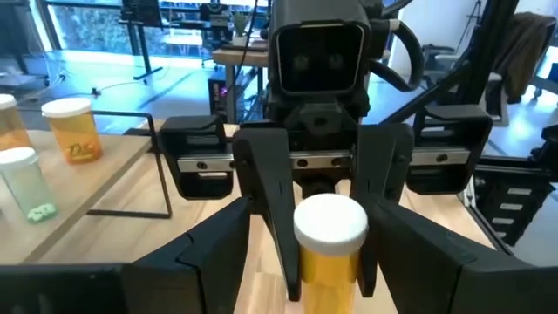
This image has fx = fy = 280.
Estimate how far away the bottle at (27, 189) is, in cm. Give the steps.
Actual span ≈ 6.6 cm
Opposite edges: (13, 148), (39, 222)
Span in the image = √((39 - 13)² + (222 - 148)²) = 78 px
Distance = focal length · actual span / span in the image = 280 · 6.6 / 78 = 23.7 cm
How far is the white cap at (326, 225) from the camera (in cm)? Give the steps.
Actual span ≈ 2.4 cm
Opposite edges: (294, 225), (367, 225)
Span in the image = 367 - 294 = 73 px
Distance = focal length · actual span / span in the image = 280 · 2.4 / 73 = 9.2 cm
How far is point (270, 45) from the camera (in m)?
0.15
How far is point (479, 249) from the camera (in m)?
0.06
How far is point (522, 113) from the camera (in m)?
3.39
